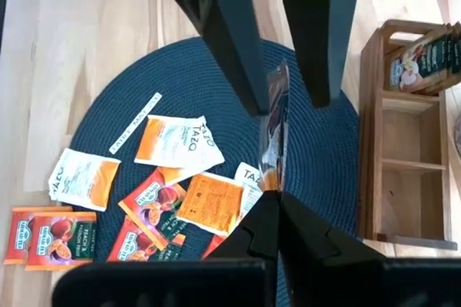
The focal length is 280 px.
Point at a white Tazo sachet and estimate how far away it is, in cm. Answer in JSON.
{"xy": [84, 170], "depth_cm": 34.1}
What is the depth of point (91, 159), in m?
0.34
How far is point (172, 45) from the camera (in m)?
0.38
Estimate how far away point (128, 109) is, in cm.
36.2
